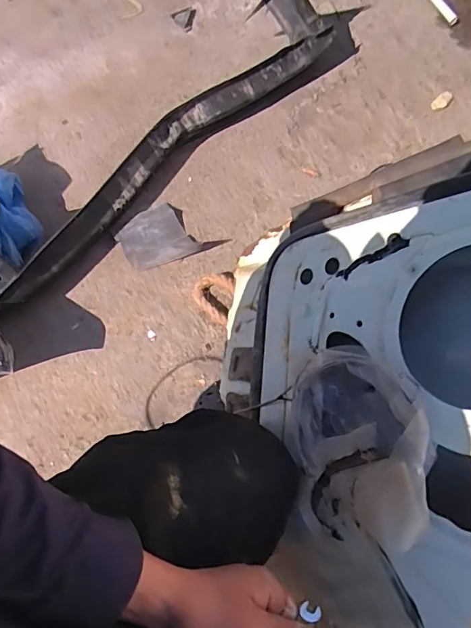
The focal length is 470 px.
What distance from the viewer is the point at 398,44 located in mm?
1394

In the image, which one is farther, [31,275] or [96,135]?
[96,135]

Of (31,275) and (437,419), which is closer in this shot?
(437,419)

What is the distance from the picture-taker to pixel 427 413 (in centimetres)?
43.7

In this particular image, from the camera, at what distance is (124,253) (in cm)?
101.7

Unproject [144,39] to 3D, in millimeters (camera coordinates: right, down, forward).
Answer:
(-267, -780, 1374)

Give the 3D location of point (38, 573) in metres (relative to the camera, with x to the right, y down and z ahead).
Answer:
(-0.147, 0.193, 0.329)

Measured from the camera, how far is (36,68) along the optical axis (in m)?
1.34

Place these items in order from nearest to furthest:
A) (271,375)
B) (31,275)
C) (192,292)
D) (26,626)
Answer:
(26,626)
(271,375)
(31,275)
(192,292)

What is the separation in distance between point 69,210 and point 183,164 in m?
0.29

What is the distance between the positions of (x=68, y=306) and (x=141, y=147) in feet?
1.30

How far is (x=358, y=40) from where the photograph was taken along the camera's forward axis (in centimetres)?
140.3

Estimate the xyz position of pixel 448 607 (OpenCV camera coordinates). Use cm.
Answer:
(17.6, 24.8, 40.9)

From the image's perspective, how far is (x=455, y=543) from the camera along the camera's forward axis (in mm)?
409

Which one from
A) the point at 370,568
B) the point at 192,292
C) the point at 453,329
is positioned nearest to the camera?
the point at 370,568

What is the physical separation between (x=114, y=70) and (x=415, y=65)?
0.81 meters

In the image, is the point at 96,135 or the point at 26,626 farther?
the point at 96,135

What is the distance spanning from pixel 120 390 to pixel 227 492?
47.0cm

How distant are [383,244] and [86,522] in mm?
395

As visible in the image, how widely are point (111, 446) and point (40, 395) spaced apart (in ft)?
1.44

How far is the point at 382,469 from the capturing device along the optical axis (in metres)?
0.43

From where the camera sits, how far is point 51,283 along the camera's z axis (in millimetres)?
949

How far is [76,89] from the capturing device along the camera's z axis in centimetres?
130.4
